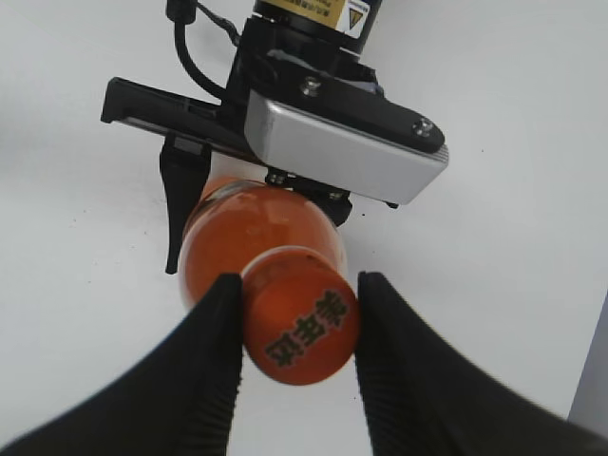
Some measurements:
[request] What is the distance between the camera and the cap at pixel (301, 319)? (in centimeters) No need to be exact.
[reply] 11
